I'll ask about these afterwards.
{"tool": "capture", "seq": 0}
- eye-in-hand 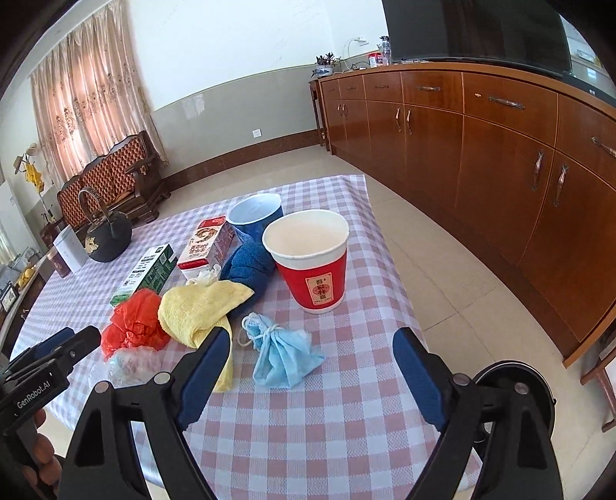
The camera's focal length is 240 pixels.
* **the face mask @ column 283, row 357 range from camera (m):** 0.17
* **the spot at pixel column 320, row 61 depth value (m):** 1.69
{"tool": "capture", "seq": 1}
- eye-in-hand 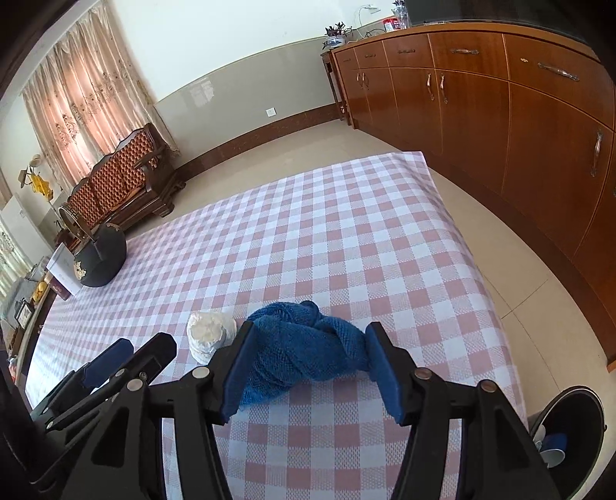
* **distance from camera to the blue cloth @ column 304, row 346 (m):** 0.12
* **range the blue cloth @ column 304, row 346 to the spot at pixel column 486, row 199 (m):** 1.04
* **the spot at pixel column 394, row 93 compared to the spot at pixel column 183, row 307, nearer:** spot at pixel column 183, row 307
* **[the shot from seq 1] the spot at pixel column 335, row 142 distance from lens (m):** 1.70
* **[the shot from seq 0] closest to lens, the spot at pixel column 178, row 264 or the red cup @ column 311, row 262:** red cup @ column 311, row 262
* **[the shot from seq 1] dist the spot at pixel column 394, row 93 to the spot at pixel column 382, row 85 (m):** 0.13
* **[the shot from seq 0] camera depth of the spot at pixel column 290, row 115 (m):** 2.23
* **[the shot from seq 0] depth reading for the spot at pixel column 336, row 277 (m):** 0.20
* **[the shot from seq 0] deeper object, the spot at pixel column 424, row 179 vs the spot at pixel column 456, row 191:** spot at pixel column 424, row 179
